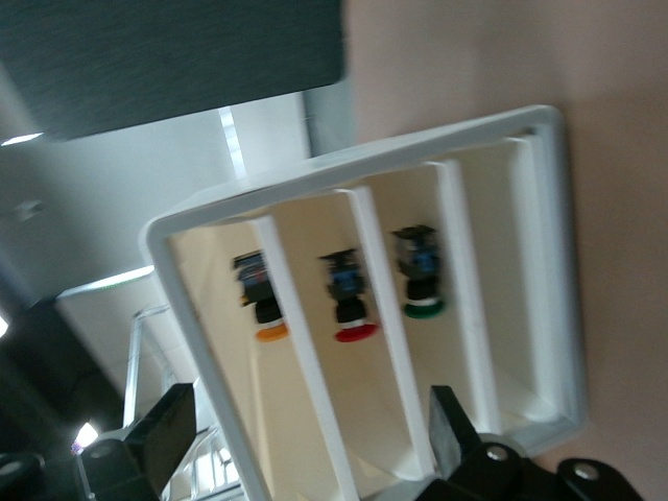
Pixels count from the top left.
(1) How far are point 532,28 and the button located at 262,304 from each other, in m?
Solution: 0.301
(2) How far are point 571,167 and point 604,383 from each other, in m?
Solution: 0.178
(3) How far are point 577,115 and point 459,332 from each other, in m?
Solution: 0.189
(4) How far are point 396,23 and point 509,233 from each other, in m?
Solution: 0.304
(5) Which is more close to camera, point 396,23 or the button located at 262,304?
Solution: button located at 262,304
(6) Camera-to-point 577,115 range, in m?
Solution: 0.281
